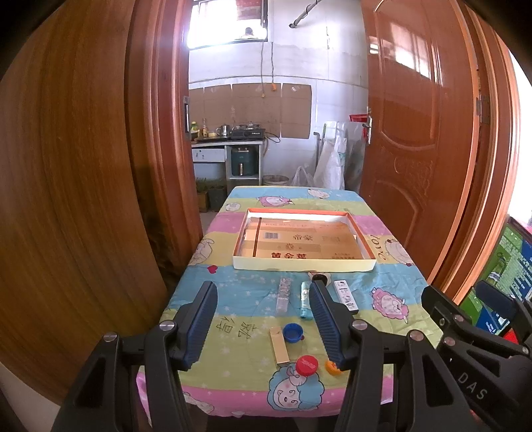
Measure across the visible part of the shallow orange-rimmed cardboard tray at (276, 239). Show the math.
Actual size ≈ 31.2 cm
Edges: (237, 238), (367, 243)
Size in pixels = √((367 - 237)² + (243 - 238)²) = 130 px
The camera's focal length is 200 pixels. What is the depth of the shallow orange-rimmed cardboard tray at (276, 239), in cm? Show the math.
Depth = focal length × actual size / size in pixels = 200 × 31.2 / 130 = 48.0 cm
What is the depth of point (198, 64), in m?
1.708
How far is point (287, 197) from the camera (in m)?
0.757
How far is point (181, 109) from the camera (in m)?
0.328
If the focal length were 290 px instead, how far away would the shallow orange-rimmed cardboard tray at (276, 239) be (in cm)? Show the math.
Depth = focal length × actual size / size in pixels = 290 × 31.2 / 130 = 69.6 cm
